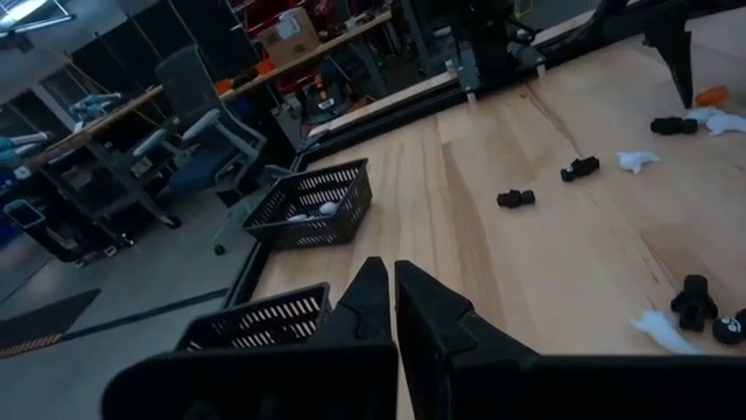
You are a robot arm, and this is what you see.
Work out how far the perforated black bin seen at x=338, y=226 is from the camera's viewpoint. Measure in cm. 42.1 centimetres
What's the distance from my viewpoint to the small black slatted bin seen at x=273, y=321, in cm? 33.8 centimetres
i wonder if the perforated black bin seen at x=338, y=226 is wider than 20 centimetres no
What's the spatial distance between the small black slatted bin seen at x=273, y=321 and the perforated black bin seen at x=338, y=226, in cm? 12.7 centimetres
